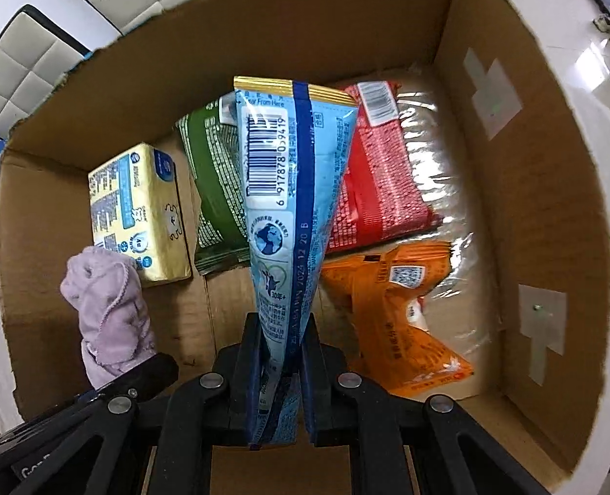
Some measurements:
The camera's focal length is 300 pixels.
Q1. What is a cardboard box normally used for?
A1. It is used for storing, packing or carrying things.

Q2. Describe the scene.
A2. A black gripper holds a long blue packet over an open cardboard box. Inside the box are green, red and orange packets, a yellow pack and a bundled light purple cloth. Part of a pale quilted surface with dark edging shows at the top left.

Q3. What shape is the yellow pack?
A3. A rectangular block

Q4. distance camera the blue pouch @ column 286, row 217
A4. Approx. 73 mm.

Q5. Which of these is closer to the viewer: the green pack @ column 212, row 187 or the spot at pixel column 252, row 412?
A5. The spot at pixel column 252, row 412.

